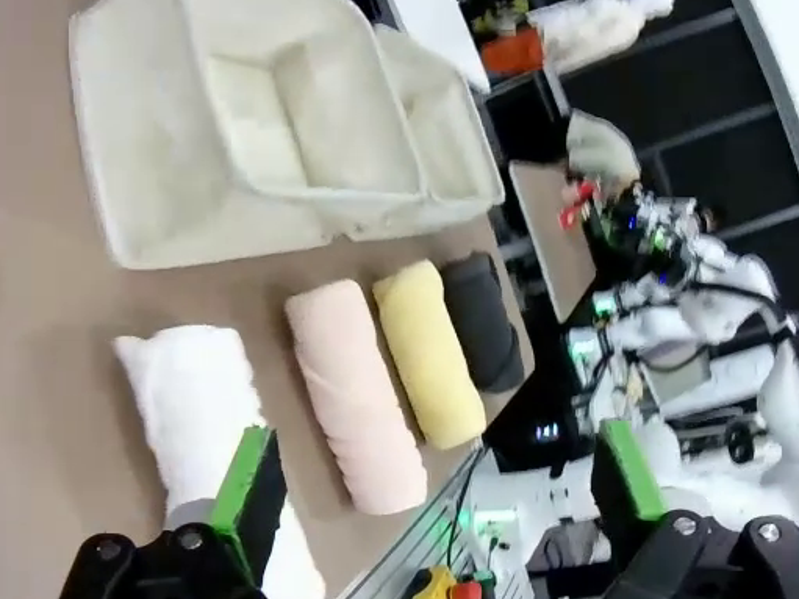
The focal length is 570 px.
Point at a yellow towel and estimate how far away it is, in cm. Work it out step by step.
Pixel: (447, 404)
Opposite edges: (401, 271), (459, 445)
Span in pixels = √((459 - 401)² + (445 - 271)²) = 183 px
True span ≈ 20.7 cm
Distance from the camera = focal length · true span / span in pixels = 570 · 20.7 / 183 = 64.5 cm
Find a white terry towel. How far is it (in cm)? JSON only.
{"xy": [189, 373], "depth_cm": 31.2}
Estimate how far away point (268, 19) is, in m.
0.481
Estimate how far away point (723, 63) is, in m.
3.340
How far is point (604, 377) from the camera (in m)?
2.233
